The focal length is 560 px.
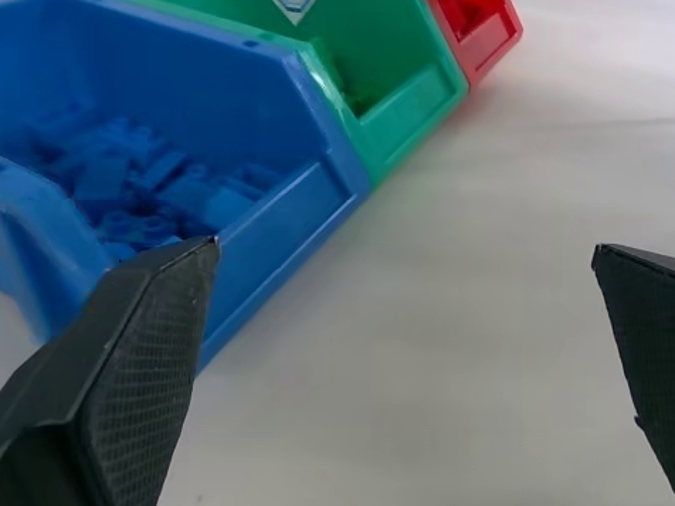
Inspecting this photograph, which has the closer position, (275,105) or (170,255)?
(170,255)

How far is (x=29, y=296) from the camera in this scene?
0.565ft

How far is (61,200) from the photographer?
149 mm

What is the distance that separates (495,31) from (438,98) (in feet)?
0.32

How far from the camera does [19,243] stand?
0.518 ft

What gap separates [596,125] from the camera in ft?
1.06

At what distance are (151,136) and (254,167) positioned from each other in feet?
0.20

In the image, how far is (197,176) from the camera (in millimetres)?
240

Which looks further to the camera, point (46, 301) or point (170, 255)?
point (46, 301)

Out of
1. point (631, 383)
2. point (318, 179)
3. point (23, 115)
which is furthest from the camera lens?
point (23, 115)

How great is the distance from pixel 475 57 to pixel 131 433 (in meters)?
0.29

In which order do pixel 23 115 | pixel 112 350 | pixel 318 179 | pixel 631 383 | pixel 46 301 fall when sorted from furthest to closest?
1. pixel 23 115
2. pixel 318 179
3. pixel 46 301
4. pixel 631 383
5. pixel 112 350

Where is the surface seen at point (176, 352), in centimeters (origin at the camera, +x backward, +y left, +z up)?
(-8.2, 2.3, -1.4)

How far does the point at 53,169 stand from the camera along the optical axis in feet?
0.81

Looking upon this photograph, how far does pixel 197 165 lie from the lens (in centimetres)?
24.8

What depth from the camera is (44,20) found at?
25.7cm

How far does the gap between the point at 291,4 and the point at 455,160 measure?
0.426 ft

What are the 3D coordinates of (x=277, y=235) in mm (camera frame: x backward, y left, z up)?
(-185, 19, 6)

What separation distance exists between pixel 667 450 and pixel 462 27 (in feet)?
1.09

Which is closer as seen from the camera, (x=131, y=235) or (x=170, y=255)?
(x=170, y=255)

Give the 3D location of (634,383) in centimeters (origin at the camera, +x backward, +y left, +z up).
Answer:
(-8.6, -4.7, -2.1)

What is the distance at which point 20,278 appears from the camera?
0.554ft

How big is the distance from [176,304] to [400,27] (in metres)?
0.24
